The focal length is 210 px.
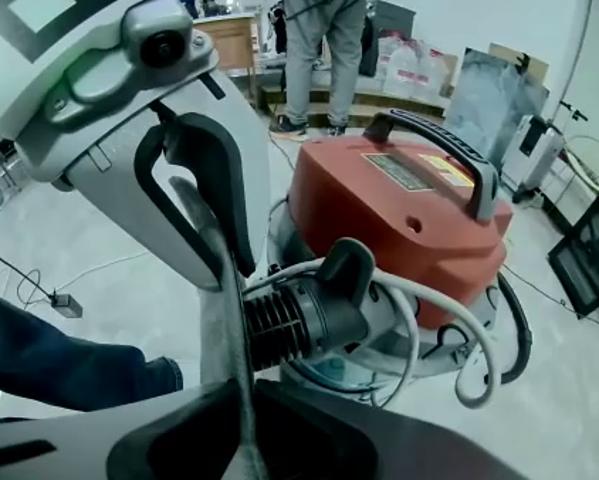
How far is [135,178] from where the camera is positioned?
0.249 ft

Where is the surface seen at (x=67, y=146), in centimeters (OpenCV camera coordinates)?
(-9.4, -4.6, 5.6)

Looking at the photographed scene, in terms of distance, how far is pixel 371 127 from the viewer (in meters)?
0.23

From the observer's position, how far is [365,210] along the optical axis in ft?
0.47

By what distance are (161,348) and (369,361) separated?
0.53 meters

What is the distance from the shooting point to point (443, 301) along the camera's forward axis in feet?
0.37

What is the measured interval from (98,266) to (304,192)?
83.2 centimetres

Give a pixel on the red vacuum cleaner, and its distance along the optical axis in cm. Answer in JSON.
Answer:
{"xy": [415, 223], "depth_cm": 14.1}

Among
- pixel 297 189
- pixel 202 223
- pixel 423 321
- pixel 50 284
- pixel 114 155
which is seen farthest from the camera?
pixel 50 284

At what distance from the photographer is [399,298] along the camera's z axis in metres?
0.14

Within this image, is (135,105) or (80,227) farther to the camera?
(80,227)

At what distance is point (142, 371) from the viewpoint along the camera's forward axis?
29.2 centimetres

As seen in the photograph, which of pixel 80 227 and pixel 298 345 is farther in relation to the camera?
pixel 80 227

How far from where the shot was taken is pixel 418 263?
13.5 cm

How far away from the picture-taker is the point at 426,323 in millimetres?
166

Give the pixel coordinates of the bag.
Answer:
(215,324)

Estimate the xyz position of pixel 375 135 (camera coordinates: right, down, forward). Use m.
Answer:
(0.084, -0.113, 0.229)

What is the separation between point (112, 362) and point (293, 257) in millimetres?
369

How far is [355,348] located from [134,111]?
216 millimetres
